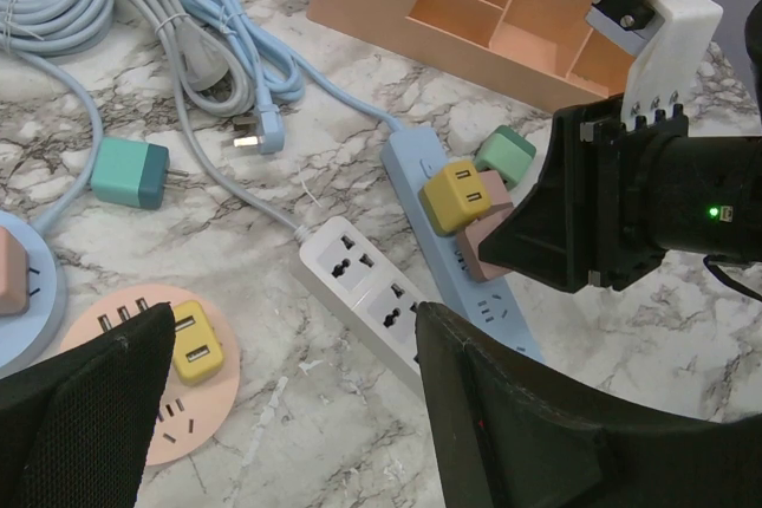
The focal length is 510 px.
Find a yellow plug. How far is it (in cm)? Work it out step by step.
Location: (199, 358)
Edge pixels: (173, 307), (208, 377)
Apparent size = sqrt((208 - 173)**2 + (377 - 307)**2) = 78 px
Real size ~ 4.2 cm
Depth = focal length * real size / apparent size = 510 * 4.2 / 78 = 27.5 cm
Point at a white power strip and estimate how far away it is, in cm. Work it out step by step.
Location: (345, 272)
Edge pixels: (352, 331), (406, 276)
Apparent size = sqrt((406 - 352)**2 + (331 - 276)**2) = 77 px
Real size ~ 5.5 cm
Depth = focal length * real size / apparent size = 510 * 5.5 / 77 = 36.4 cm
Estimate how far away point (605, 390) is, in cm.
41.7
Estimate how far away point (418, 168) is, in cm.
40.8
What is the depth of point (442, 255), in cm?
38.8
